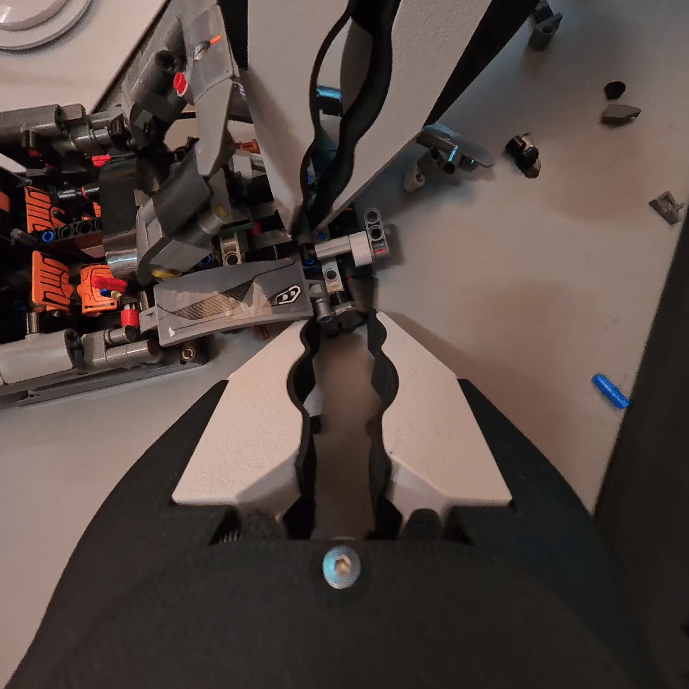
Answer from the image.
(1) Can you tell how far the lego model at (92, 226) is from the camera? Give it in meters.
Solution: 0.133 m
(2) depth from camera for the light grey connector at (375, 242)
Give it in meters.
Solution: 0.142 m
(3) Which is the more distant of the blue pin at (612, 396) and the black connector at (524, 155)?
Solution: the black connector
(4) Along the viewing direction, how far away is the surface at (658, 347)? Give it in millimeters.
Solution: 137 mm
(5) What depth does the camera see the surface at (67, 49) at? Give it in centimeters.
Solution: 20.0 cm
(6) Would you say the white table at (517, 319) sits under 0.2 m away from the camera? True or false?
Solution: true
